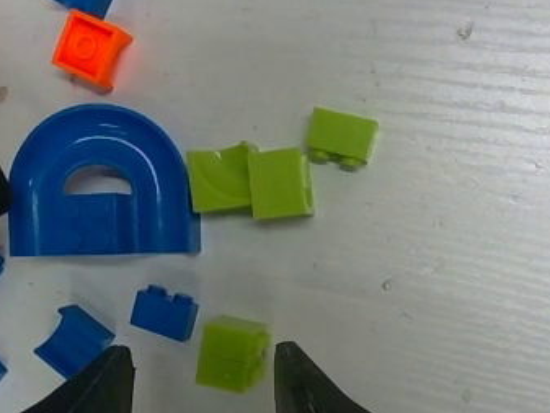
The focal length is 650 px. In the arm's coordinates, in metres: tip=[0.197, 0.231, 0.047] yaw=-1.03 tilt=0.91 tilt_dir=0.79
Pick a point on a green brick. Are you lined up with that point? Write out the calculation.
Green brick: at (232, 353)
Going straight down, the gripper lands at: (219, 350)
Offset right in the image: about 0.003 m
Offset up in the image: about -0.001 m
Image right, in the arm's axes = (cos(yaw), sin(yaw)) = (cos(-1.03), sin(-1.03)) = (0.515, -0.857)
Image up, in the arm's axes = (-sin(yaw), cos(yaw)) = (0.857, 0.515)
Move = offset right * image right + offset up * image up = 0.003 * (0.515, -0.857) + (-0.001) * (0.857, 0.515) = (0.001, -0.003) m
Target = tip + move = (0.197, 0.231) + (0.001, -0.003) = (0.198, 0.228) m
Distance to move = sqrt(0.001^2 + (-0.003)^2) = 0.003 m
Lined up (within 0.02 m)? 0.003 < 0.02, so yes
